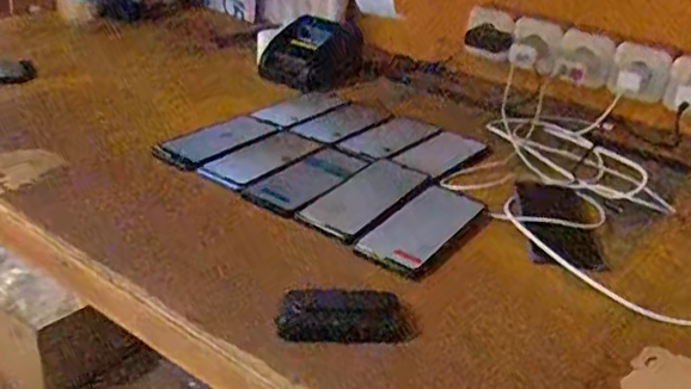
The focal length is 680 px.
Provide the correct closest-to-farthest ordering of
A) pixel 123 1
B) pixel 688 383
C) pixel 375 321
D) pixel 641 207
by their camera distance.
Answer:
pixel 688 383, pixel 375 321, pixel 641 207, pixel 123 1

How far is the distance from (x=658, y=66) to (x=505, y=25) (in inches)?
9.60

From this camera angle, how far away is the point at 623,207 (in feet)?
2.627

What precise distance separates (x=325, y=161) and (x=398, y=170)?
93 millimetres

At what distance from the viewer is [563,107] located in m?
1.010

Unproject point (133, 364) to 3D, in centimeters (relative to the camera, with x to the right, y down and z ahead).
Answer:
(-40.9, 32.9, 131.5)

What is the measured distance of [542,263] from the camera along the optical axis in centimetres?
70.0

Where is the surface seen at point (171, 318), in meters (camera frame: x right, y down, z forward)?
(-0.161, 0.114, 0.629)

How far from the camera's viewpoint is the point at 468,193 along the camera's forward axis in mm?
794

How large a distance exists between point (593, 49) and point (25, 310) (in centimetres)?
112.2

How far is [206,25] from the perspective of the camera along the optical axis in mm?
1404

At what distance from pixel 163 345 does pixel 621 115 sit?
705 mm

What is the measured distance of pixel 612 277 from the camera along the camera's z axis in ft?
2.277

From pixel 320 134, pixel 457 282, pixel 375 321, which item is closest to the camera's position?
pixel 375 321

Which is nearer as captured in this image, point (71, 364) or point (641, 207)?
point (641, 207)

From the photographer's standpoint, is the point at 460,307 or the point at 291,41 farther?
the point at 291,41

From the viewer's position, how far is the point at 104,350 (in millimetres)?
1322

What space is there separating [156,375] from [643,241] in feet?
3.096

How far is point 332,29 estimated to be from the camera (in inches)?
44.77

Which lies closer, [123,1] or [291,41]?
[291,41]

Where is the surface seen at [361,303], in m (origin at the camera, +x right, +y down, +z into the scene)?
(0.014, 0.096, 0.598)

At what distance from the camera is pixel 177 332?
24.75 inches

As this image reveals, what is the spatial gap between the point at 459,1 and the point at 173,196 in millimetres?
560
